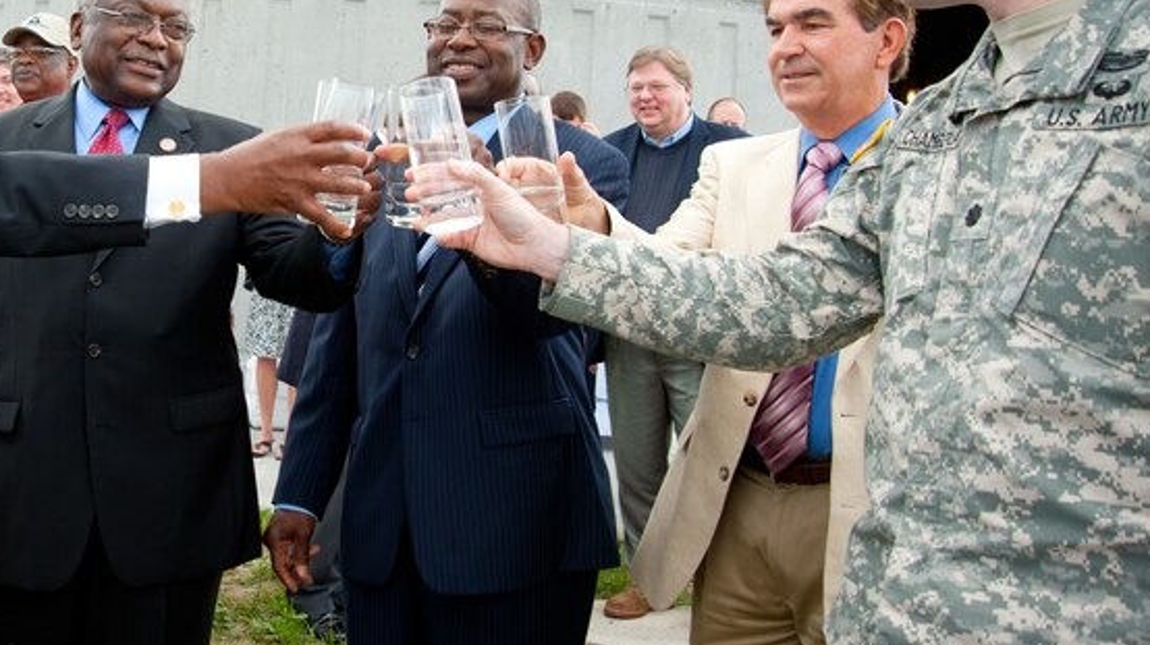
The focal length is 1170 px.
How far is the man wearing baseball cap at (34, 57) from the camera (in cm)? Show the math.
Endpoints: (30, 15), (52, 97)
Real span ≈ 34.1 cm
Span in the image = √((52 − 30)² + (97 − 15)²) = 85 px
Depth = focal length × real span ÷ span in the image = 1170 × 34.1 ÷ 85 = 469.4 cm
